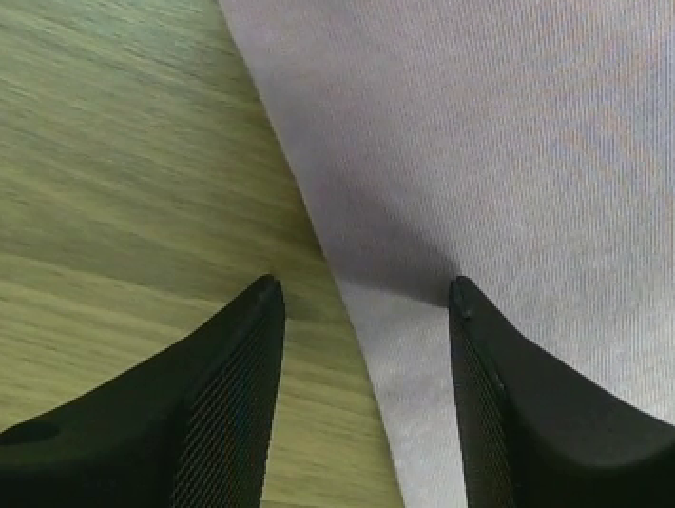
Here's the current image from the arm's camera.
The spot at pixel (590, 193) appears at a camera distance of 0.137 metres.
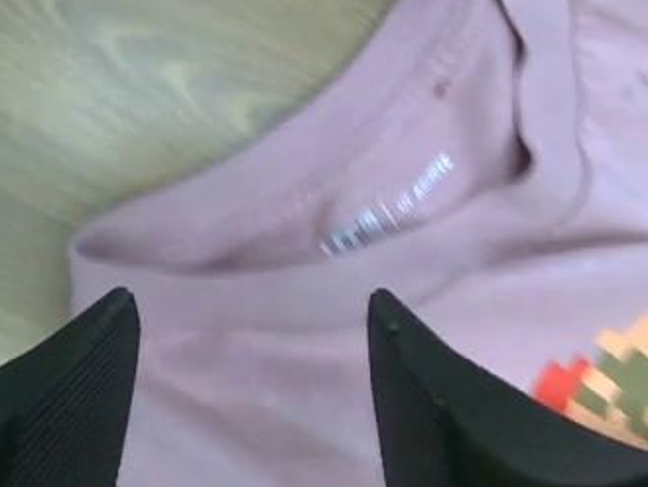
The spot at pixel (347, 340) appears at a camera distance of 0.252 metres.
